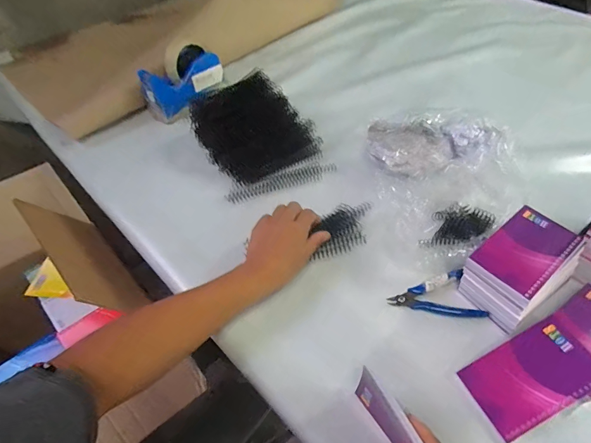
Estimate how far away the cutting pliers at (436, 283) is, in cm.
44.1
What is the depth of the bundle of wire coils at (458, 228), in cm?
50.4
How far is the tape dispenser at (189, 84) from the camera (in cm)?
68.2
